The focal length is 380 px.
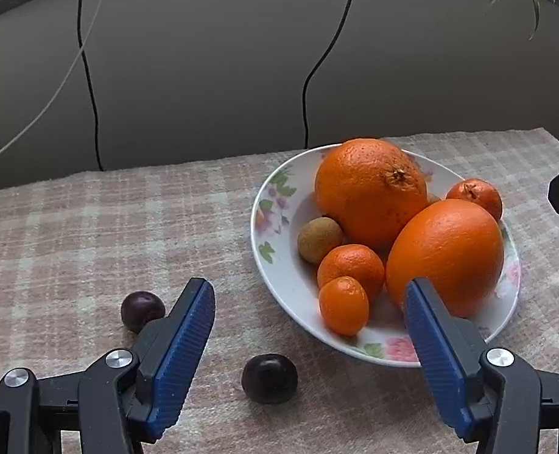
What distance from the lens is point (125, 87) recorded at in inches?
13.93

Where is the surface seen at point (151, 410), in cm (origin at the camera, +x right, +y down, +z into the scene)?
(-2.7, 3.9, 6.9)

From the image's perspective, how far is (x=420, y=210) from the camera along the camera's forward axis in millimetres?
221

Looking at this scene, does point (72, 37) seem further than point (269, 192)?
Yes

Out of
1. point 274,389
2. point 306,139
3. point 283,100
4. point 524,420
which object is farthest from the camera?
point 306,139

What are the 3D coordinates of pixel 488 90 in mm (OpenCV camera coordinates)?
(344, -219, 519)

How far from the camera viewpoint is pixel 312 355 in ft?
0.663

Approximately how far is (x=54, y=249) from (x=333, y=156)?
0.201 meters

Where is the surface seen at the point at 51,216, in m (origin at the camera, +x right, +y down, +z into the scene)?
(-0.172, -0.003, 0.245)

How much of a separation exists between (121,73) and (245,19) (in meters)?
0.142

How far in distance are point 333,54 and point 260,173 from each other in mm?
203

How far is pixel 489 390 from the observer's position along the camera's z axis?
68mm

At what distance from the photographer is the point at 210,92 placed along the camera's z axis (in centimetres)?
39.1

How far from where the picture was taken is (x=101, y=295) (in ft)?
0.691

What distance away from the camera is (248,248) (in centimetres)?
25.0

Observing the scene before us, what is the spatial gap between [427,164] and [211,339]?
0.206 metres

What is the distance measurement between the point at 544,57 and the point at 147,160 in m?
0.676

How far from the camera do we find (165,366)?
0.260 feet

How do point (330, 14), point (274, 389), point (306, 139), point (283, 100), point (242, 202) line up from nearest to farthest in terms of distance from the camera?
point (274, 389) → point (242, 202) → point (330, 14) → point (283, 100) → point (306, 139)

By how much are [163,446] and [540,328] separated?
25.2 cm

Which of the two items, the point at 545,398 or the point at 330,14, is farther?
the point at 330,14

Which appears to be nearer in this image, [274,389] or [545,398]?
[545,398]

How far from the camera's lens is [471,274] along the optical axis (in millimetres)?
172
